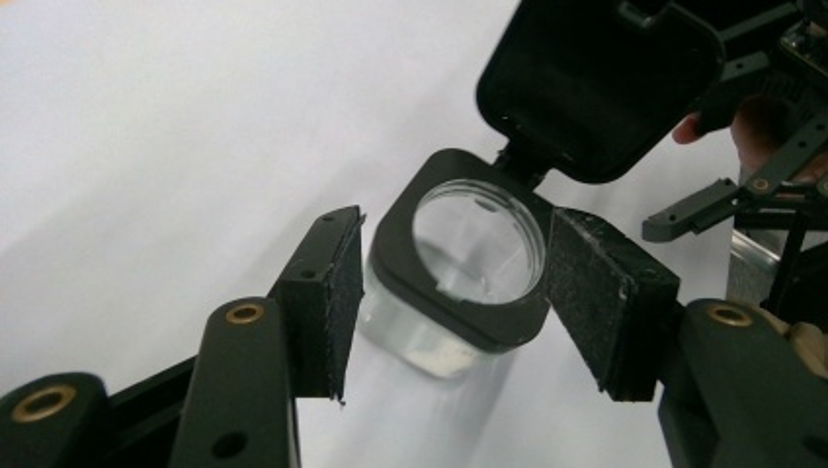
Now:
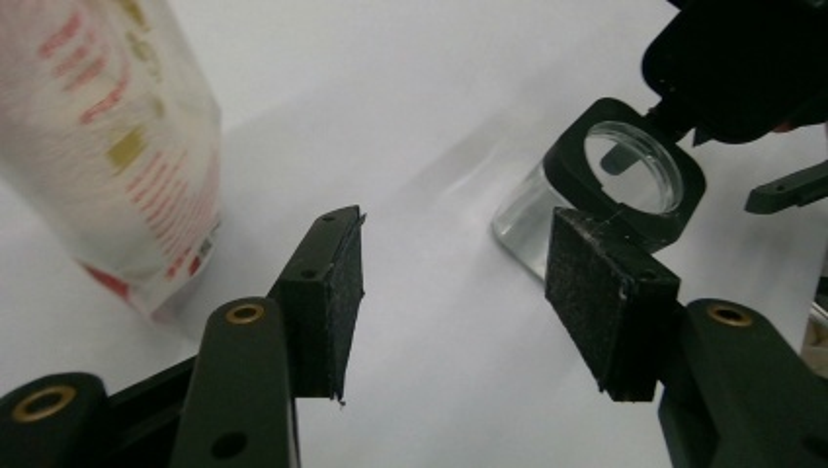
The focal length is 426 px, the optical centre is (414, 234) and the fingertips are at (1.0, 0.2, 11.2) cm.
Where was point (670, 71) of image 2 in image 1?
[512, 106]
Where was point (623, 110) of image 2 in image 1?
[466, 161]
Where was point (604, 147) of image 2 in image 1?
[455, 207]
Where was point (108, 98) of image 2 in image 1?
out of view
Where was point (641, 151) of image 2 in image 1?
[497, 206]
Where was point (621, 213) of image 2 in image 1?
[467, 315]
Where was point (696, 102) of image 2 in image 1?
[548, 137]
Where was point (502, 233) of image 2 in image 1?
[364, 319]
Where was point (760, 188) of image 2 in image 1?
[652, 218]
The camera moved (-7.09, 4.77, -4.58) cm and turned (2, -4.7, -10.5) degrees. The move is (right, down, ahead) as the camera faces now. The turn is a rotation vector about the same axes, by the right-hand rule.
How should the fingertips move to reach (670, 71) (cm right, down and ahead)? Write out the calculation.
Same point in image 1: (512, 106)
Lens distortion: small
Without the rotation = (512, 106) rotated by (-2, 4.7, 10.5) degrees = (569, 142)
Shift in x = 569 − 670 = -101 px
Pixels from centre = 569 − 414 = 155 px
Depth = (focal length × move right − pixels from centre × move ahead) / shift = (426 × (-7.09) − 155 × (-4.58)) / (-101) = (-3020.34 − (-709.9)) / (-101) = -2310.44 / (-101) = 22.9 cm
Right of the camera ≈ 14.0 cm
Down from the camera ≈ -8.9 cm
Offset = (right, down, depth) − fingertips = (14.0, -8.9, 22.9) − (1.0, 0.2, 11.2) = (13.0, -9.1, 11.7) cm
Would closing now pinch that exact spot? no
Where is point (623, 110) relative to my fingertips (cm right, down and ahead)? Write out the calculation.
Same point in image 1: (466, 161)
Lens distortion: small
Without the rotation = (466, 161) rotated by (-2, 4.7, 10.5) degrees = (513, 189)
Shift in x = 513 − 623 = -110 px
Pixels from centre = 513 − 414 = 99 px
Depth = (focal length × move right − pixels from centre × move ahead) / shift = (426 × (-7.09) − 99 × (-4.58)) / (-110) = (-3020.34 − (-453.42)) / (-110) = -2566.92 / (-110) = 23.3 cm
Right of the camera = (x − centre x) × depth / focal length = (623 − 414) × 23.3 / 426 = 11.4 cm
Down from the camera = (y − centre y) × depth / focal length = (110 − 234) × 23.3 / 426 = -6.8 cm
Offset = (right, down, depth) − fingertips = (11.4, -6.8, 23.3) − (1.0, 0.2, 11.2) = (10.4, -7.0, 12.1) cm
Would closing now pinch that exact spot? no
